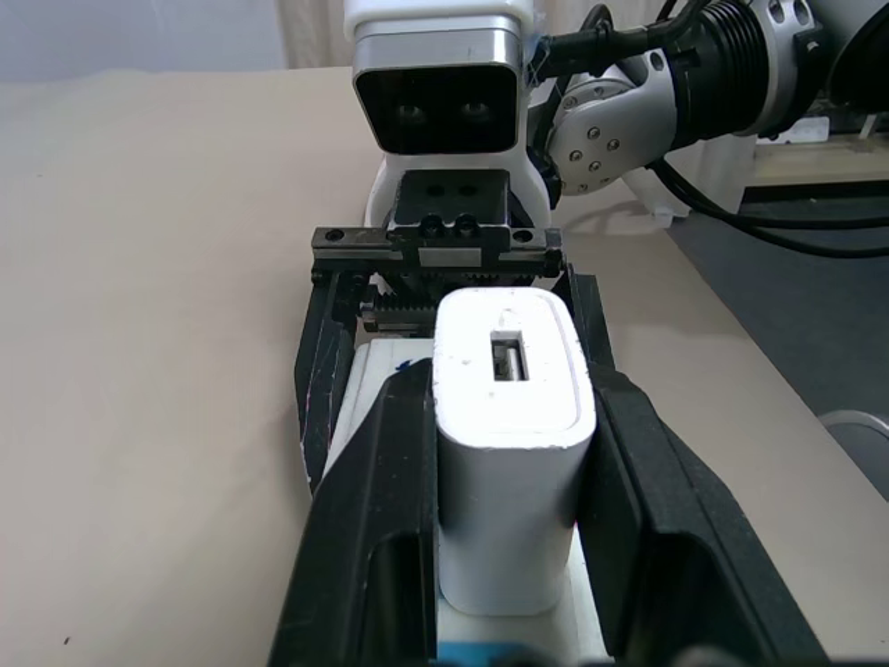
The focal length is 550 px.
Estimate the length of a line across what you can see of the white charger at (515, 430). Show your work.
True size ≈ 5.7 cm
Edge pixels: (510, 288), (522, 615)
Size in pixels = √((522 − 510)² + (615 − 288)²) = 327 px
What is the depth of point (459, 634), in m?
0.094
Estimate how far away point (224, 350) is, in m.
0.223
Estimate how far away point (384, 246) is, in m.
0.168
